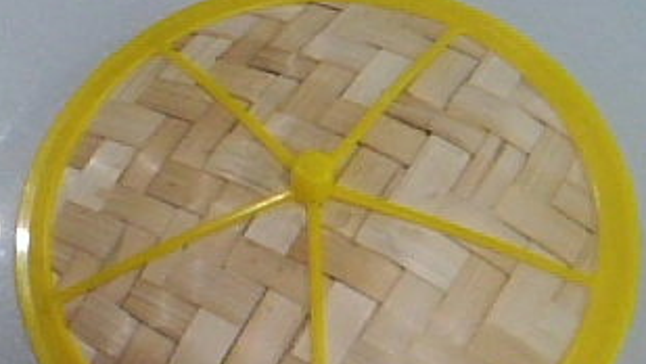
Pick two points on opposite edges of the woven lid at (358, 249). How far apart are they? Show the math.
Physical size ≈ 21.4 cm
Opposite edges: (26, 198), (631, 292)
Size in the image = sqrt((631 - 26)^2 + (292 - 198)^2) = 612 px
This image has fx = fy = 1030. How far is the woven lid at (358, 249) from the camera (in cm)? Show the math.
Distance from the camera = focal length * physical size / size in the image = 1030 * 21.4 / 612 = 36.0 cm
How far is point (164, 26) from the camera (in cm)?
41.5
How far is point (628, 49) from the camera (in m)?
0.41
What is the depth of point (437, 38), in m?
0.39
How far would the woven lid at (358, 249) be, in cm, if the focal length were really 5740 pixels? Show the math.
Distance from the camera = focal length * physical size / size in the image = 5740 * 21.4 / 612 = 200.7 cm
